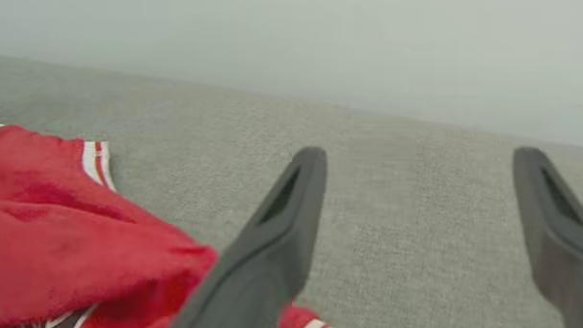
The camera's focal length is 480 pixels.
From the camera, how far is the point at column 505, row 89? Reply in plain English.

53.7 centimeters.

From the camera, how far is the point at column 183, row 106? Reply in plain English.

44.4 centimeters.

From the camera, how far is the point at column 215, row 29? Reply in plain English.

66.0 centimeters.

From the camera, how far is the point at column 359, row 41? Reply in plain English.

58.4 centimeters.

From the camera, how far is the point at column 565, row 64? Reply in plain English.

49.2 centimeters.

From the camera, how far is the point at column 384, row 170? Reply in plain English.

33.9 centimeters.

